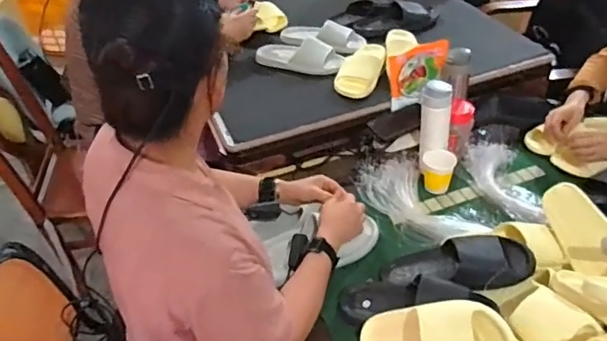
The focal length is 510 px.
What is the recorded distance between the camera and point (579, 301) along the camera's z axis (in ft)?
2.652

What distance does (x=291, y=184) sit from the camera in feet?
3.478

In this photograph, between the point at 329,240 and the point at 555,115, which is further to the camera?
the point at 555,115

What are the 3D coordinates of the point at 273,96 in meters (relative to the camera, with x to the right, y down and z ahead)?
(-0.081, -0.196, 1.364)

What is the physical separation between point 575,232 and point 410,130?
41.2cm

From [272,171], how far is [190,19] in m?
0.601

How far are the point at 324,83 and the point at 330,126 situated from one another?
0.198m

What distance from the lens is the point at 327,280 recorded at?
0.900 m

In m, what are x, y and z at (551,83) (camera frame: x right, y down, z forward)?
(0.675, -0.237, 1.396)

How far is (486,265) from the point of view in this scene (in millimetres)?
851

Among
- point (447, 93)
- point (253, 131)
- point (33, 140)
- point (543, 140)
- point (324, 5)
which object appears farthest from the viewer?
point (324, 5)

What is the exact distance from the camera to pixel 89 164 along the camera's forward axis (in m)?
0.807

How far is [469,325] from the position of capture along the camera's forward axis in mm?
715

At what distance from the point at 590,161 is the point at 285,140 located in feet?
2.177

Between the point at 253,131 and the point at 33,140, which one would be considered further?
the point at 33,140

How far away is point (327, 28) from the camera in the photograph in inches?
56.09

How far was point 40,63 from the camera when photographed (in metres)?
1.784

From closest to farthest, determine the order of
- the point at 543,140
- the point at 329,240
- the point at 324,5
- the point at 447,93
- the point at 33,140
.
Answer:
the point at 329,240 < the point at 447,93 < the point at 543,140 < the point at 33,140 < the point at 324,5

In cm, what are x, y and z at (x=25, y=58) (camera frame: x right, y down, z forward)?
(-95.3, -38.4, 175.8)

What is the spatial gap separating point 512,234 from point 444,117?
0.281 meters

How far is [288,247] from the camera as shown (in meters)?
0.994

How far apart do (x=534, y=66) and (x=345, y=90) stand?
1.654ft

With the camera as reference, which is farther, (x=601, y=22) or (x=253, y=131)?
(x=601, y=22)
